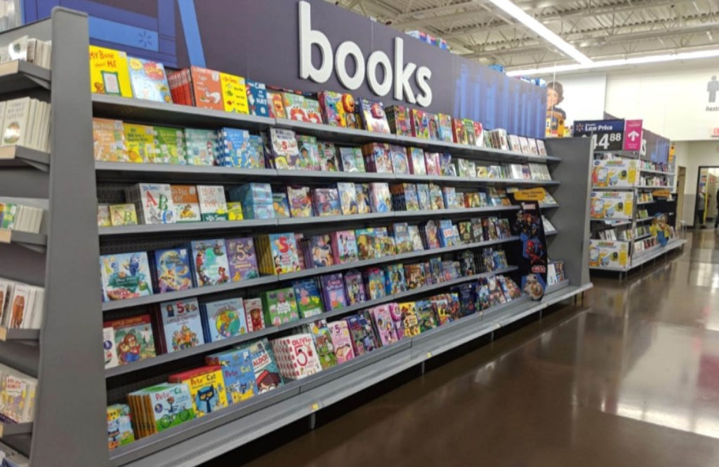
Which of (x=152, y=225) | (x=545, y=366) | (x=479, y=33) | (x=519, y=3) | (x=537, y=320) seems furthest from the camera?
(x=479, y=33)

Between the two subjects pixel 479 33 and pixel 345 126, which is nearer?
pixel 345 126

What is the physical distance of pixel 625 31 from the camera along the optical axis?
14469mm

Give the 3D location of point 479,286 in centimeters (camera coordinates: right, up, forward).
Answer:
(127, -56, 545)

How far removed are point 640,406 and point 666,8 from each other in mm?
12679

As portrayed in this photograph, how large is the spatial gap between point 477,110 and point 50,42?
15.3 ft

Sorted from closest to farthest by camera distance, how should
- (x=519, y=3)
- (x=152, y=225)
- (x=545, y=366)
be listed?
(x=152, y=225) < (x=545, y=366) < (x=519, y=3)

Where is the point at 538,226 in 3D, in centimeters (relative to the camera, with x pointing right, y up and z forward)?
(213, 8, 608)

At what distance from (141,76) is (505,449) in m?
3.04

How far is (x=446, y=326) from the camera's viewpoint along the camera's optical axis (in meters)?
4.86

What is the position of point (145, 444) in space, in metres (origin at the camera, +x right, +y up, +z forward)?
(-1.08, -1.07, 2.59)

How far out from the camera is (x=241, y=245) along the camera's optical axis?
3271 millimetres

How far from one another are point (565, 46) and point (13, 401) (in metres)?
10.8

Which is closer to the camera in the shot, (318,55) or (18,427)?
(18,427)

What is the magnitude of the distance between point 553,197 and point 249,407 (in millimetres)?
5537

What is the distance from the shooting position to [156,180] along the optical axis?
3.07 metres

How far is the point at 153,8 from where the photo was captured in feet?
9.37

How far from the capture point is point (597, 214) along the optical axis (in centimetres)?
945

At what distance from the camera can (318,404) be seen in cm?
332

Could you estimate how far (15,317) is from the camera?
2.20m

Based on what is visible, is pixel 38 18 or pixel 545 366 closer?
pixel 38 18

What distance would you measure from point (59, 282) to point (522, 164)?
5774 mm

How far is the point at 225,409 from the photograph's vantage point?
2.97m
